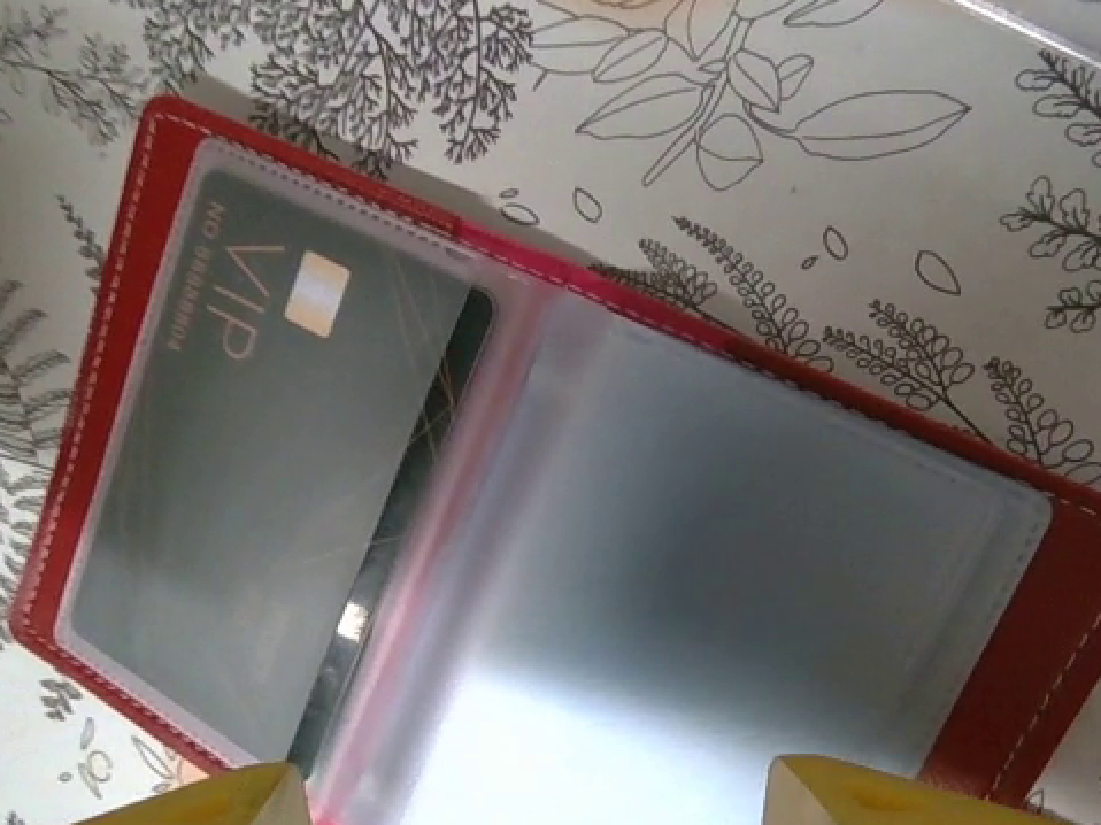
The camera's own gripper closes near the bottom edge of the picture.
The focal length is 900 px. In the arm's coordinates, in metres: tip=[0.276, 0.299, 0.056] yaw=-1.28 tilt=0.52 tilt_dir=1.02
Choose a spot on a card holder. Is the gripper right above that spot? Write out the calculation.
Card holder: at (1072, 598)
Spot straight below the gripper: (636, 683)
Error right in the image ≈ 0.056 m
Error up in the image ≈ 0.017 m
Image right, in the arm's axes = (cos(yaw), sin(yaw)) = (cos(-1.28), sin(-1.28)) = (0.287, -0.958)
Image up, in the arm's axes = (-sin(yaw), cos(yaw)) = (0.958, 0.287)
Move = error right * image right + error up * image up = 0.056 * (0.287, -0.958) + 0.017 * (0.958, 0.287) = (0.032, -0.049) m
New position = tip + move = (0.276, 0.299) + (0.032, -0.049) = (0.308, 0.250) m
Length of the move = sqrt(0.032^2 + (-0.049)^2) = 0.059 m
Lined up (within 0.02 m)? 0.059 >= 0.02, so no
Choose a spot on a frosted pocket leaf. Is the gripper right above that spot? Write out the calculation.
Frosted pocket leaf: at (750, 598)
Spot straight below the gripper: (636, 683)
Error right in the image ≈ 0.017 m
Error up in the image ≈ 0.014 m
Image right, in the arm's axes = (cos(yaw), sin(yaw)) = (cos(-1.28), sin(-1.28)) = (0.287, -0.958)
Image up, in the arm's axes = (-sin(yaw), cos(yaw)) = (0.958, 0.287)
Move = error right * image right + error up * image up = 0.017 * (0.287, -0.958) + 0.014 * (0.958, 0.287) = (0.018, -0.012) m
New position = tip + move = (0.276, 0.299) + (0.018, -0.012) = (0.294, 0.287) m
Length of the move = sqrt(0.018^2 + (-0.012)^2) = 0.022 m
Lined up (within 0.02 m)? 0.022 >= 0.02, so no
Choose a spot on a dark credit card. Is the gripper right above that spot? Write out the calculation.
Dark credit card: at (267, 483)
Spot straight below the gripper: (636, 683)
Error right in the image ≈ -0.058 m
Error up in the image ≈ 0.030 m
Image right, in the arm's axes = (cos(yaw), sin(yaw)) = (cos(-1.28), sin(-1.28)) = (0.287, -0.958)
Image up, in the arm's axes = (-sin(yaw), cos(yaw)) = (0.958, 0.287)
Move = error right * image right + error up * image up = -0.058 * (0.287, -0.958) + 0.030 * (0.958, 0.287) = (0.012, 0.064) m
New position = tip + move = (0.276, 0.299) + (0.012, 0.064) = (0.288, 0.363) m
Length of the move = sqrt(0.012^2 + 0.064^2) = 0.065 m
Lined up (within 0.02 m)? 0.065 >= 0.02, so no
